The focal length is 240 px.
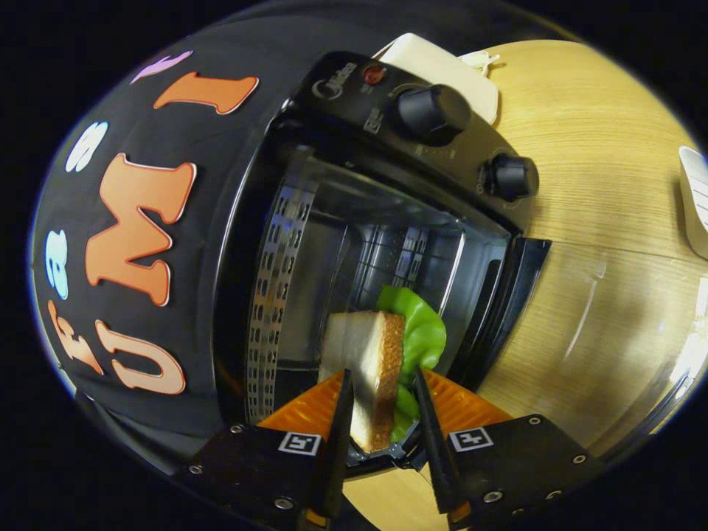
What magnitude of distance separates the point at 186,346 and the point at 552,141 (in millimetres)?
798

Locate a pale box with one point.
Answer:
[440,66]

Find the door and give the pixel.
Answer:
[636, 324]

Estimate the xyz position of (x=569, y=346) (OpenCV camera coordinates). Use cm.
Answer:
(15.9, 6.9, 11.5)

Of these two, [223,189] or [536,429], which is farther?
[223,189]

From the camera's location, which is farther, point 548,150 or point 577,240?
point 548,150

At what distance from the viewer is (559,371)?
0.115 metres

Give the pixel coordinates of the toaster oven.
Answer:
[370,221]

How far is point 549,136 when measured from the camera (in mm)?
148

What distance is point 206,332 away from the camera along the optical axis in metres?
0.485

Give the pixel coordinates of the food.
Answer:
(370, 372)

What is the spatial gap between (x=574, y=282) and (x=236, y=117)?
64.9cm

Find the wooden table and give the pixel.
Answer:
[606, 147]

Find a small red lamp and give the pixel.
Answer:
[375,74]

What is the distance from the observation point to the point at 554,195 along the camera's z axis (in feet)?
0.495

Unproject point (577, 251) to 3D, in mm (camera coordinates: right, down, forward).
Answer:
(173, -16, 127)

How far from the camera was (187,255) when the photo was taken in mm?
430

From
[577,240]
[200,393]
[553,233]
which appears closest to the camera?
[577,240]

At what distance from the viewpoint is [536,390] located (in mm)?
126

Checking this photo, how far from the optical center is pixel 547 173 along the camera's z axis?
0.515 ft

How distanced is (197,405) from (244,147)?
2.804 ft

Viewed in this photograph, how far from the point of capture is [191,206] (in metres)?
0.411

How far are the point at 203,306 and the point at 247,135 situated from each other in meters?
0.443
